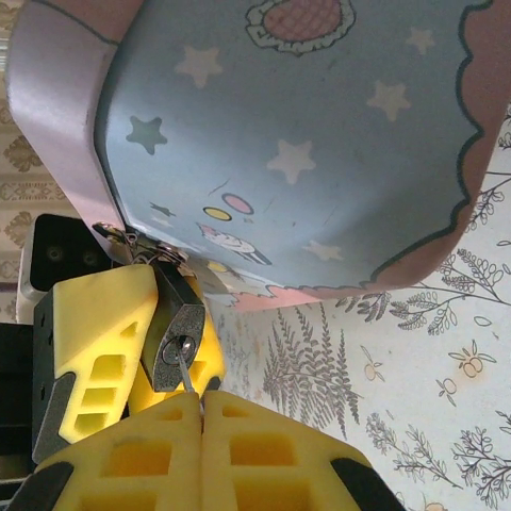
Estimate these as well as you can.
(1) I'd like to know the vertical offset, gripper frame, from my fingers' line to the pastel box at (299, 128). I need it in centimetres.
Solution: up 6.2 cm
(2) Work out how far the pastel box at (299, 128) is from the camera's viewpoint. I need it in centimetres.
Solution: 6.5 cm
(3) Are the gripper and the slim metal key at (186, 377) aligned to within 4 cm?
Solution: yep
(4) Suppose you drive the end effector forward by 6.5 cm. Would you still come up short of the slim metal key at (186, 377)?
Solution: nope
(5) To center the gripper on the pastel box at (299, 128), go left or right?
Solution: right
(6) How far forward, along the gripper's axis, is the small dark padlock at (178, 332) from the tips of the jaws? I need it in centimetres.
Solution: 3.1 cm
